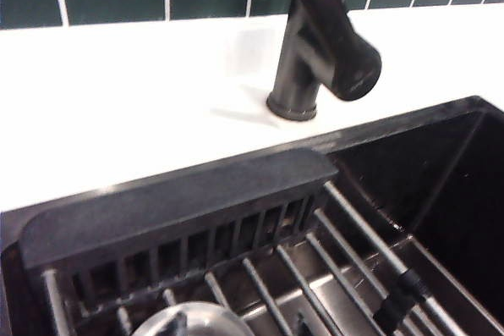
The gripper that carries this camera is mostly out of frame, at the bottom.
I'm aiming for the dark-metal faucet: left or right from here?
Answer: I'd say right.
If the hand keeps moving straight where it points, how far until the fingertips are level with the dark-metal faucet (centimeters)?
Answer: About 21 cm along the axis.
